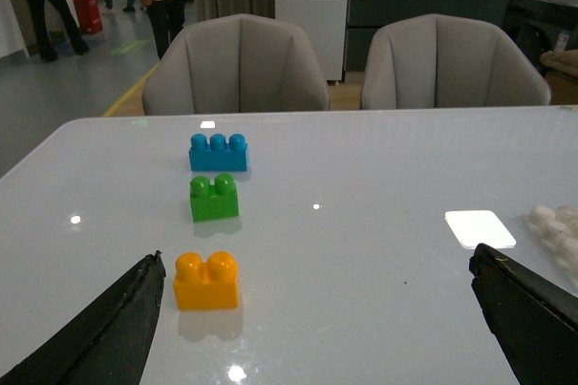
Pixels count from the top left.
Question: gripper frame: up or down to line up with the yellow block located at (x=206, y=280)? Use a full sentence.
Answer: In gripper coordinates, pointing straight at the yellow block located at (x=206, y=280) requires the gripper to move down.

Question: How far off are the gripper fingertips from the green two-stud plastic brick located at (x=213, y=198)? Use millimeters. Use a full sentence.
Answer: Measured at the fingertips, my distance to the green two-stud plastic brick located at (x=213, y=198) is 419 mm.

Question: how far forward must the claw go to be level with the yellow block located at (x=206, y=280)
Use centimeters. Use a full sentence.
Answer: Along where the gripper points, the separation between its tips and the yellow block located at (x=206, y=280) is 19.5 cm.

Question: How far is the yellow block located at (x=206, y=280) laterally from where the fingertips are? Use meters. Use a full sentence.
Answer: Measured sideways from the fingers, the position of the yellow block located at (x=206, y=280) is 0.074 m to the left.

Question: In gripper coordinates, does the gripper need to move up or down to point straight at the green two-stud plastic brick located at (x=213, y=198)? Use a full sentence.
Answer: For pointing at the green two-stud plastic brick located at (x=213, y=198), the required vertical shift in the gripper's own frame is down.

